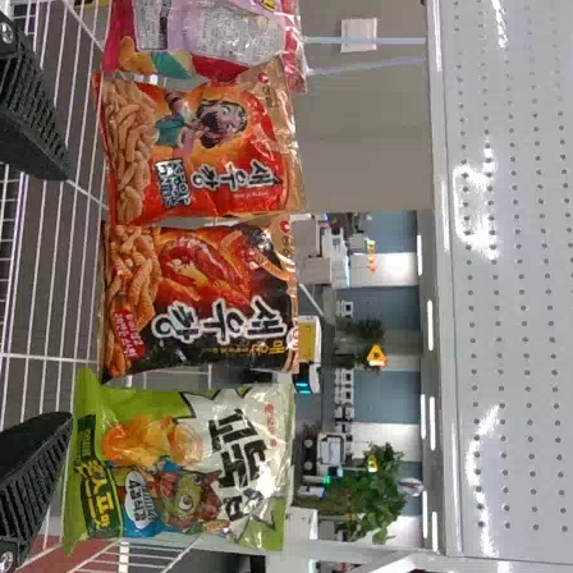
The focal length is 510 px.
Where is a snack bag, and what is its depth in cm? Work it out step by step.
Location: (201, 296)
Endpoints: (101, 303), (295, 292)
Size in the image = sqrt((295 - 101)^2 + (303 - 292)^2) = 194 px
Physical size ≈ 19.8 cm
Distance = focal length * physical size / size in the image = 510 * 19.8 / 194 = 52.1 cm
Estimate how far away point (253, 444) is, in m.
0.504
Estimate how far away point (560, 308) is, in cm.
50.0
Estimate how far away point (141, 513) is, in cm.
47.5
